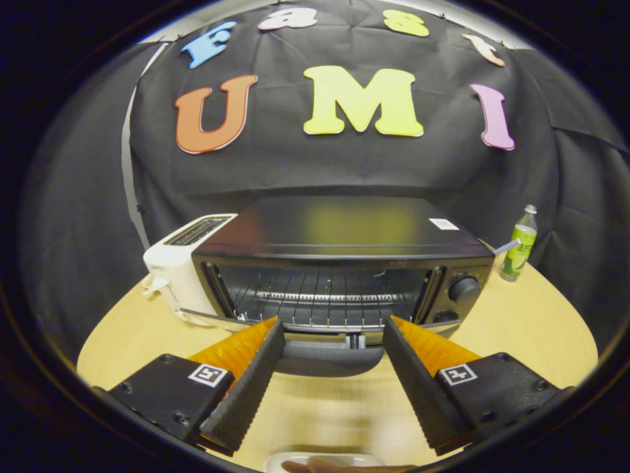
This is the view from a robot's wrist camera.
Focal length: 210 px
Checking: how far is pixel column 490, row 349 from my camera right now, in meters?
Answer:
0.200
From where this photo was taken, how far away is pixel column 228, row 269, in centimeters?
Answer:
25.0
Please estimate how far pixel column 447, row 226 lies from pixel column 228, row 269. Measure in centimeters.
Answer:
27.7
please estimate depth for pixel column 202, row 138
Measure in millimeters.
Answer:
549
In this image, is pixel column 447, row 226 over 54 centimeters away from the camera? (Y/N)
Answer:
N
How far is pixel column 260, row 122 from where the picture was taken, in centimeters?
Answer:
52.9
